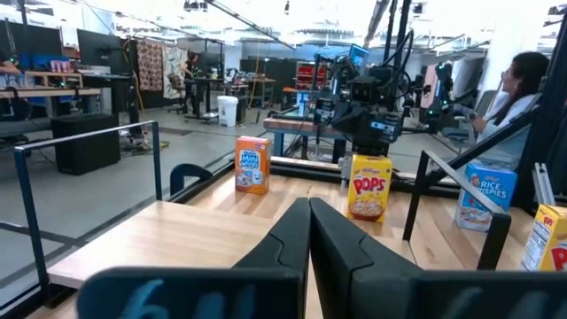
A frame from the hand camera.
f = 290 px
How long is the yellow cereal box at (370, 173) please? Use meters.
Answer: 0.129 m
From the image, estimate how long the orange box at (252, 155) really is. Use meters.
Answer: 0.129 m
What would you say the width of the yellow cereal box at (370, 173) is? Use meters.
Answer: 0.075 m
